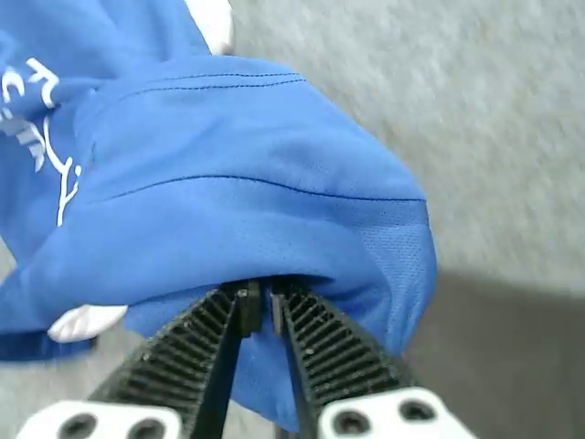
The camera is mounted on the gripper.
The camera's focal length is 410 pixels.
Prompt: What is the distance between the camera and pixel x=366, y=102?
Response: About 24.7 centimetres.

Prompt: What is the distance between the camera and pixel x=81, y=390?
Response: About 26.2 centimetres.

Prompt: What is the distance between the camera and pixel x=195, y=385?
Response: About 8.4 centimetres.

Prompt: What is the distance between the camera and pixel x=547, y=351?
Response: About 25.1 centimetres.

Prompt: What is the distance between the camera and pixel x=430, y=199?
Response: About 24.8 centimetres.

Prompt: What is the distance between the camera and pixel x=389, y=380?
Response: About 8.3 centimetres.

